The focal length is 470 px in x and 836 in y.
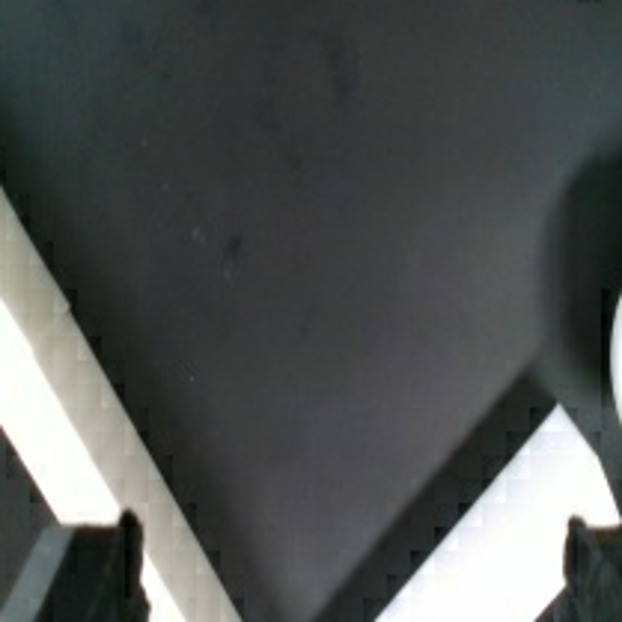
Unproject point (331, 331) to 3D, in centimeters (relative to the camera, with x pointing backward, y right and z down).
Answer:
(-20.2, 0.9, 0.5)

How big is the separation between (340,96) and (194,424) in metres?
0.10

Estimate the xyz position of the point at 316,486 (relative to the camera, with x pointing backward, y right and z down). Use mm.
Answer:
(-215, 3, 45)

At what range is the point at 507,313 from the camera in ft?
0.66

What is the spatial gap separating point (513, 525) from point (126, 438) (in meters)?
0.16

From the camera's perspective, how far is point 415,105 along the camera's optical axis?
0.19 m

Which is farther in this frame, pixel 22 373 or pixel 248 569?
pixel 248 569

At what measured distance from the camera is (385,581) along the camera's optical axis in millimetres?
223

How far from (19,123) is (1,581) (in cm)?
12.0

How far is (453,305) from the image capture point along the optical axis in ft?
0.66

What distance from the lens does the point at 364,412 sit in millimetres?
209

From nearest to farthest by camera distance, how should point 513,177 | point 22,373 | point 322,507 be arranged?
point 22,373, point 513,177, point 322,507

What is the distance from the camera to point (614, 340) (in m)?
0.18

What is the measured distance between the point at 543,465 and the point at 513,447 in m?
0.02

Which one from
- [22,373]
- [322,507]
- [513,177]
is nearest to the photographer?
[22,373]

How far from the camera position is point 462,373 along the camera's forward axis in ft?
0.68

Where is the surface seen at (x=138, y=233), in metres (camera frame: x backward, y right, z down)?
(-0.194, -0.070, -0.018)

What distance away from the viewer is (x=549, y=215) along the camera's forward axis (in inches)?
7.70

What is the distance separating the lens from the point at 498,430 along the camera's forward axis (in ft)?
0.69

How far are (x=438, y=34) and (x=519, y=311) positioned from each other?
0.07 metres

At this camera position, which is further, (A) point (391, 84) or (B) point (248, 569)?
(B) point (248, 569)

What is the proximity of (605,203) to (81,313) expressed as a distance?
0.22 meters

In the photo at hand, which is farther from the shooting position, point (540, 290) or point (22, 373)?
point (540, 290)
